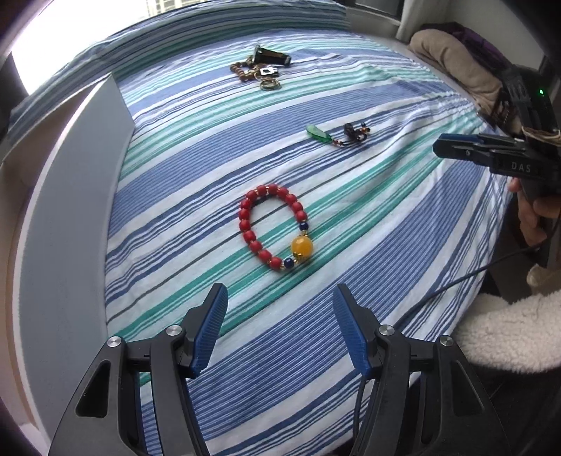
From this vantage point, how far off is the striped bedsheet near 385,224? 7.3 in
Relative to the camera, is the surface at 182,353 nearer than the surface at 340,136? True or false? true
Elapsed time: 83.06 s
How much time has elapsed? 83.06 s
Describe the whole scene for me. A bed or similar surface is covered with a blue, green and white striped cloth, and a string of red beads with an orange bead lies in the middle. Two smaller groups of dark and greenish items lie further back, and a pale, box-like object stands on the left. Black gripper fingers show at the bottom, and a hand holds another black device on the right.
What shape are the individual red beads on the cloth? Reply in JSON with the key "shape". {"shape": "round"}
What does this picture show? It shows a red beaded loop and a few other small items on a striped cloth, with black gripper fingers reaching in from the bottom and a hand holding a black device on the right.
